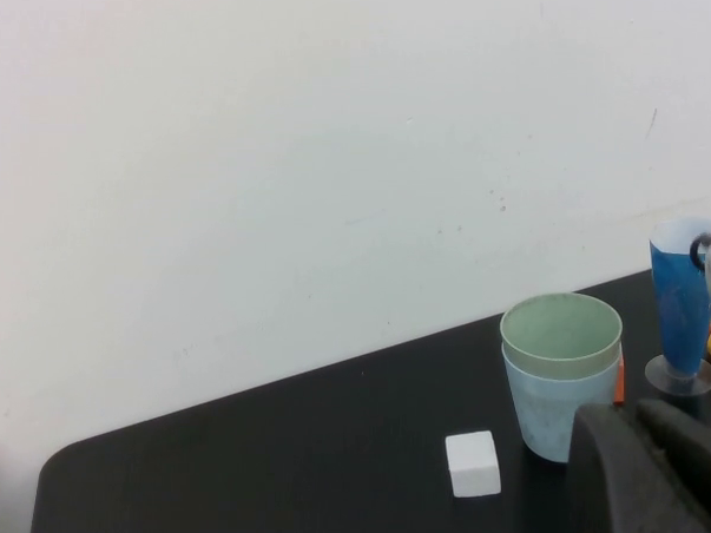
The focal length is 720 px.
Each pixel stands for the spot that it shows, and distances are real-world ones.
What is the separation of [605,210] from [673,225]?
0.514 feet

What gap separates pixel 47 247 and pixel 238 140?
16.8cm

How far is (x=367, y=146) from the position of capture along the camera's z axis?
1.959 ft

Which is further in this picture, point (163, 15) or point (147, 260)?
point (147, 260)

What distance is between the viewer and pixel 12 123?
511mm

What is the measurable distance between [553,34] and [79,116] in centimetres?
38.1

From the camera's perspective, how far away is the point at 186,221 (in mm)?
581

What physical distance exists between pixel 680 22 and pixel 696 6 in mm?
18

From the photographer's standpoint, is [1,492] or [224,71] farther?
[1,492]

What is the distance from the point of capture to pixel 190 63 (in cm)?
52.7

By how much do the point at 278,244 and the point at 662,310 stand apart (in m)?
0.310

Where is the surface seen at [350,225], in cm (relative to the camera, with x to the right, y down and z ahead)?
(-0.4, -3.6, 62.6)

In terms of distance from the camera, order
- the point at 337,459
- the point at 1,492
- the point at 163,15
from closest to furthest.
1. the point at 163,15
2. the point at 337,459
3. the point at 1,492

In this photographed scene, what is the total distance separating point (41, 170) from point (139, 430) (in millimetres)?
250

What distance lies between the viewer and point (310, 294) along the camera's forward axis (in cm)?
64.6

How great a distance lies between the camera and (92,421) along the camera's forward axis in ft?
2.098

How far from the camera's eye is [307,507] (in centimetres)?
52.7

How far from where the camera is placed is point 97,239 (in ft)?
1.859

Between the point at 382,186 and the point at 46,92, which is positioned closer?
the point at 46,92

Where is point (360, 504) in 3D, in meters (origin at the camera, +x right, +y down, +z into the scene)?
(0.003, 0.173, 0.522)

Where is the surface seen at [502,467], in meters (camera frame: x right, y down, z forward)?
(0.108, 0.148, 0.528)

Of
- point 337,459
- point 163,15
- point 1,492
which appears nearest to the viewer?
point 163,15

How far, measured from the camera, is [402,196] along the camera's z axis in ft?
2.060
